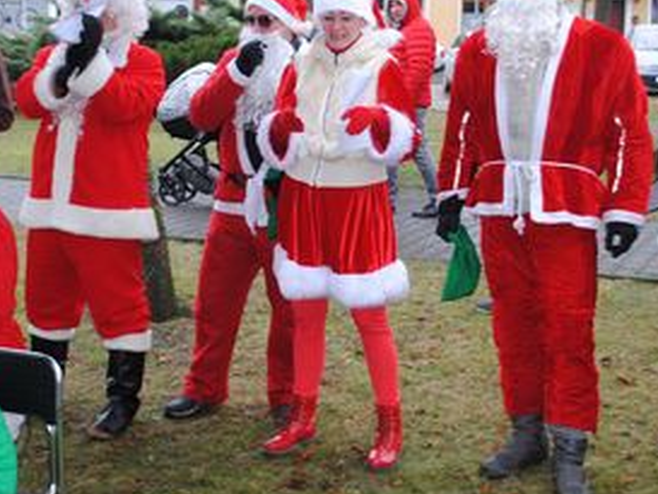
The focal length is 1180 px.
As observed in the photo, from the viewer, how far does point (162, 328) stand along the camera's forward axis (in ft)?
21.7

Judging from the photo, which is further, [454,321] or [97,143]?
[454,321]

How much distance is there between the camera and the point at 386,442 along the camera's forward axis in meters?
4.64

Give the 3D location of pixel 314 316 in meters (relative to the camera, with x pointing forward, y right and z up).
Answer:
(4.60, -0.06, -0.27)

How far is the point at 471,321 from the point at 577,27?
10.2ft

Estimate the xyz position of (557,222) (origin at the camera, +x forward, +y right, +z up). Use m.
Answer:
(4.16, 0.79, 0.09)

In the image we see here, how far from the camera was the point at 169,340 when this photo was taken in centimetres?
637

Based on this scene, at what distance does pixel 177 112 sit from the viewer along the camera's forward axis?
576 centimetres

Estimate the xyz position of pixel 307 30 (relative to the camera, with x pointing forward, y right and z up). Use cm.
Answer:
(486, -9, 90)

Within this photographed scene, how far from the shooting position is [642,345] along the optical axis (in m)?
6.50

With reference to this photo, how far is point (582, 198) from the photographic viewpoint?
4.17 meters

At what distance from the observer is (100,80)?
4365 millimetres

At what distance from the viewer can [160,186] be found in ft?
36.5

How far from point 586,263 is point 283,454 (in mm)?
1437

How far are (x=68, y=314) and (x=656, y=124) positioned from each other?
17.2m

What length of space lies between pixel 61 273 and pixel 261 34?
1273 millimetres

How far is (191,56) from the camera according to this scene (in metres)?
19.5

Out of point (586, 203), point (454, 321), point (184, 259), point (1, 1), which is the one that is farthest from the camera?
point (1, 1)

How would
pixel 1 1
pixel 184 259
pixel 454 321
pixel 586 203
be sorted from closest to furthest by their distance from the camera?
pixel 586 203 → pixel 454 321 → pixel 184 259 → pixel 1 1

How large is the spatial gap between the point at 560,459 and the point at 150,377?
7.31ft

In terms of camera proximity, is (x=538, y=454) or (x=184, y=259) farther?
(x=184, y=259)

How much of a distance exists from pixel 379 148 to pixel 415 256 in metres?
4.75

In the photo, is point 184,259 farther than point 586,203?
Yes
